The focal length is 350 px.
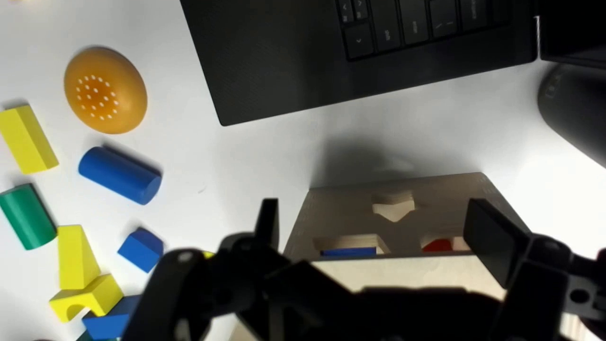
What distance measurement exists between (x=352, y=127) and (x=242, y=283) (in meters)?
0.182

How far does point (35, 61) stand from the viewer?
0.292m

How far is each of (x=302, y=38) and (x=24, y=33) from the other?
232mm

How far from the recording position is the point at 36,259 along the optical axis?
38.2 centimetres

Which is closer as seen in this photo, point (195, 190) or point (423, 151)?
point (423, 151)

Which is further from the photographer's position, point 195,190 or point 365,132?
point 195,190

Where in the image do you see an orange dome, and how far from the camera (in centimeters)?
[105,90], 27.2 centimeters

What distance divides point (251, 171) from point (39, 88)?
198 mm

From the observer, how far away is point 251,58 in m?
0.251

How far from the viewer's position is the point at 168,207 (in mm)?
326

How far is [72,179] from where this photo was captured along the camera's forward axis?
0.333 metres

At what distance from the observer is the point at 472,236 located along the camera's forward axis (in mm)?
152

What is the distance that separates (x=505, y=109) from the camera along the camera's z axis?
249 millimetres

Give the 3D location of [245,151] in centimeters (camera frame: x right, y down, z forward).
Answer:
(-5.0, -1.7, 29.2)

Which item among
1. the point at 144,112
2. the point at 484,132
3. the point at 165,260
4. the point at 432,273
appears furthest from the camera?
the point at 144,112

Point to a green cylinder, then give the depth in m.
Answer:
[27,218], 0.335 m

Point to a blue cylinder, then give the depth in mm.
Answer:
(120, 174), 293 mm

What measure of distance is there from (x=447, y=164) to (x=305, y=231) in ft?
0.410

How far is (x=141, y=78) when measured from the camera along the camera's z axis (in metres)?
0.281

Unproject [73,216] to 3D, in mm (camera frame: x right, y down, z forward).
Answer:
(-234, 45, 350)
